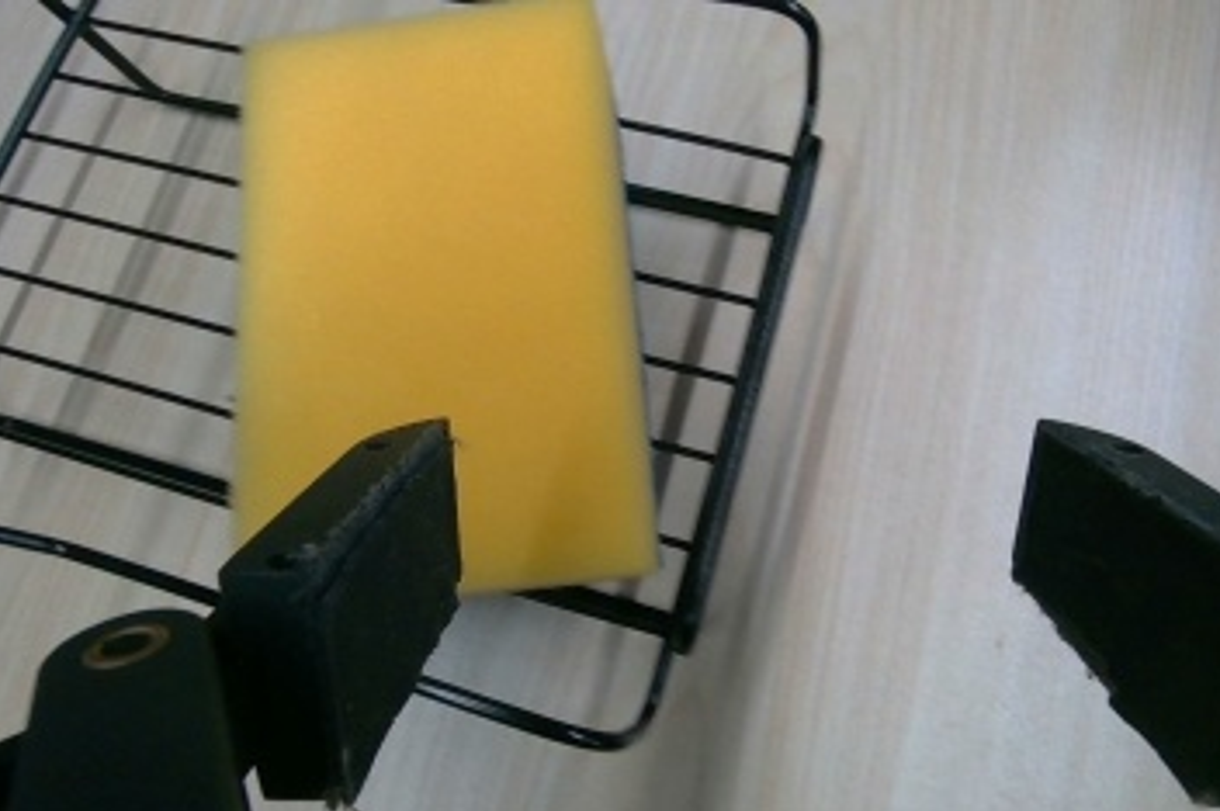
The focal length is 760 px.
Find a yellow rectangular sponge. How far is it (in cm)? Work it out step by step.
Location: (441, 303)
Opposite edges: (239, 322), (629, 285)
Apparent span = sqrt((629 - 239)^2 + (322 - 285)^2) = 392 px
Physical span: about 6.9 cm
Distance from the camera = focal length * physical span / apparent span = 760 * 6.9 / 392 = 13.4 cm
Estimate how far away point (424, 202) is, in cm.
13.3
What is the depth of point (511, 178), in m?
0.133
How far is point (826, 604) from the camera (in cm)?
17.8
